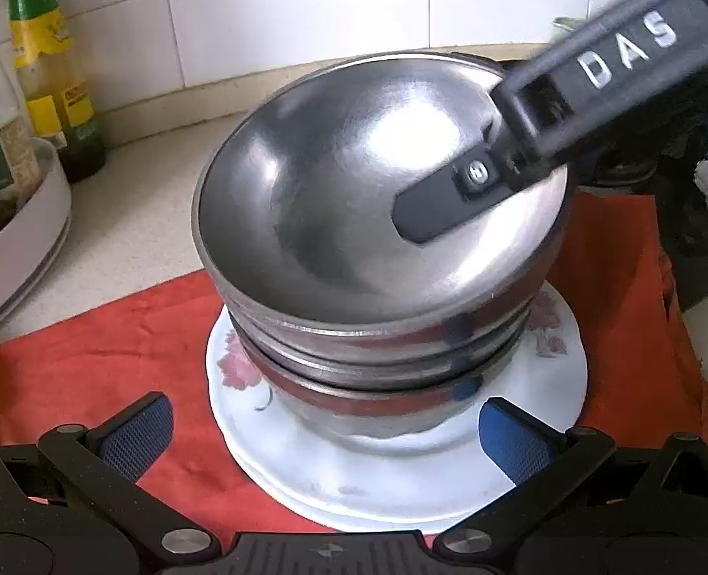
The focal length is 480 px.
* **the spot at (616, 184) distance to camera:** 36 cm.
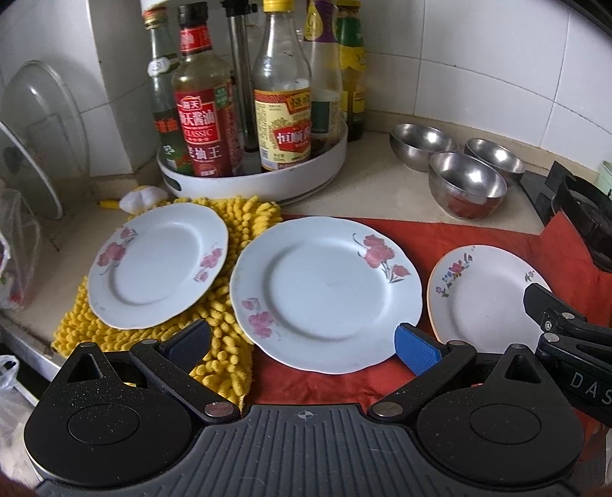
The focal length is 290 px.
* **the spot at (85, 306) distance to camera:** 24 cm.
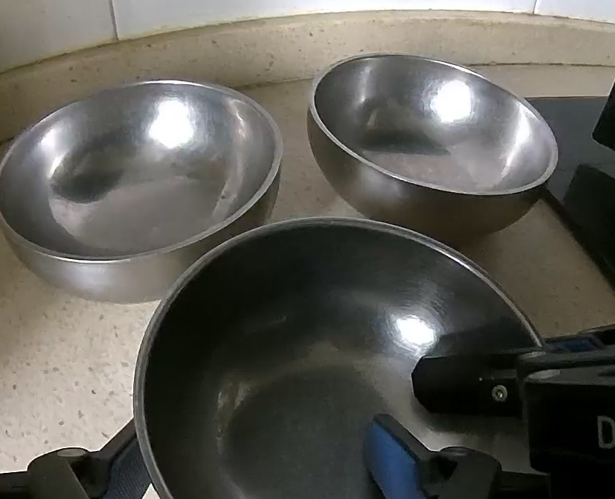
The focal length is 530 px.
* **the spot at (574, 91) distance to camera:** 38 cm.
